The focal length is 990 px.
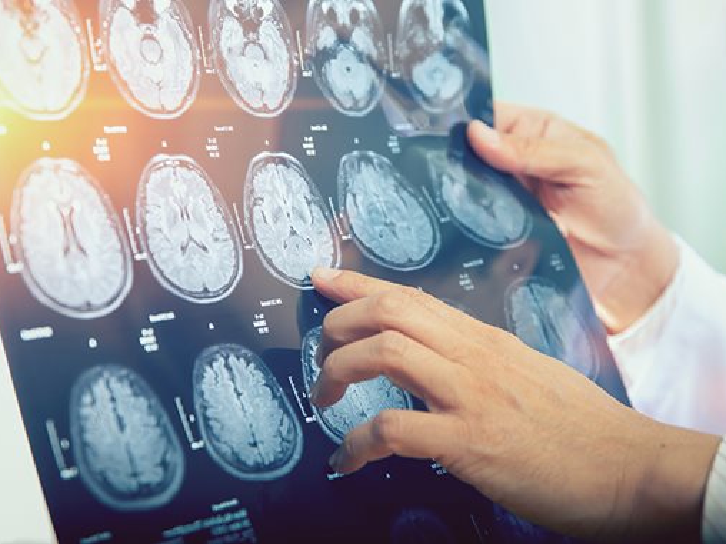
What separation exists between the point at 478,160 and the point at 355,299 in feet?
1.07

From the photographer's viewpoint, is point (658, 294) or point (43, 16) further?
point (658, 294)

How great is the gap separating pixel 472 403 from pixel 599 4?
1.70m

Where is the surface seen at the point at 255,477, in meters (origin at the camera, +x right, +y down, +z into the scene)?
(-0.08, 0.15, 0.75)

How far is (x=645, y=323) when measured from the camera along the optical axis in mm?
1280

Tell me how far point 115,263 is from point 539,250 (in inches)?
19.6

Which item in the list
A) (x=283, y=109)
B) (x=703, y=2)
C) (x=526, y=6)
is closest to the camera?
(x=283, y=109)

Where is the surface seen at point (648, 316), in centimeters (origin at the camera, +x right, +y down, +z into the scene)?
(37, 6, 128)

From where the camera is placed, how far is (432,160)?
3.35 feet

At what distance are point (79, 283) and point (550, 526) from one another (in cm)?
40

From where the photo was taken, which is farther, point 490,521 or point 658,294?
point 658,294

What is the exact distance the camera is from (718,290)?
132 cm

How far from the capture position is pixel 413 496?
2.71ft

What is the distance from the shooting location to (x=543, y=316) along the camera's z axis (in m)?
1.03

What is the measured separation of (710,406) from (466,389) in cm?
63

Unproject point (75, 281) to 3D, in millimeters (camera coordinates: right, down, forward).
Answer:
(-205, 7, 713)

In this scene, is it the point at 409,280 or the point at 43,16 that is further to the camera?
the point at 409,280

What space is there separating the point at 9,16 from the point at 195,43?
0.16 m

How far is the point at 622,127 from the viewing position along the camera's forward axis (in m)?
2.33

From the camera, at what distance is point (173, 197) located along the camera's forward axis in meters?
0.78

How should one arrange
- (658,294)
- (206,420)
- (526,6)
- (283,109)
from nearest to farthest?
(206,420) < (283,109) < (658,294) < (526,6)

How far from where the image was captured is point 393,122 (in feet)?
3.23

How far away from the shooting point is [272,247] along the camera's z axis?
2.73ft
